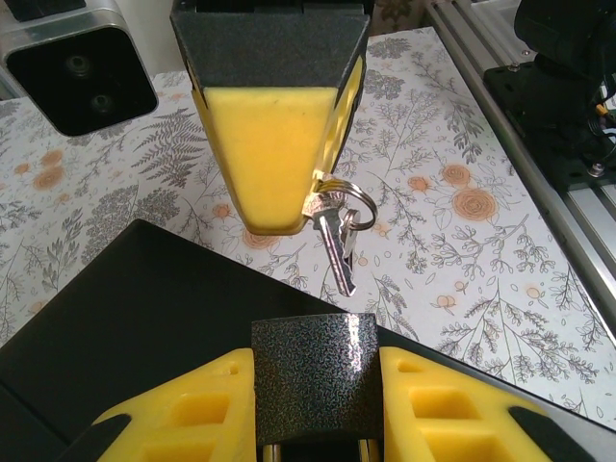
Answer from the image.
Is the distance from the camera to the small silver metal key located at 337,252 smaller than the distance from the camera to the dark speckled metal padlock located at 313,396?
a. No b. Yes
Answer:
a
